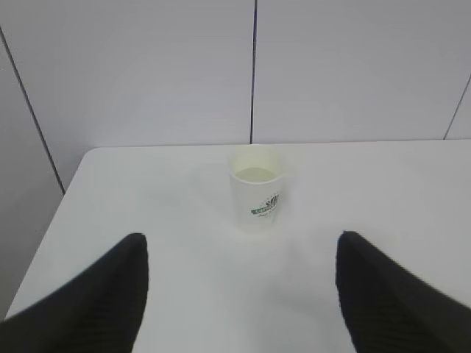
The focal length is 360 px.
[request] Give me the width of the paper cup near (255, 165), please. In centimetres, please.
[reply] 6.8 centimetres
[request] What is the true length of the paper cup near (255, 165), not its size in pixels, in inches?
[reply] 4.9 inches
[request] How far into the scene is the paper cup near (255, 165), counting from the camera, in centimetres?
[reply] 53.7 centimetres
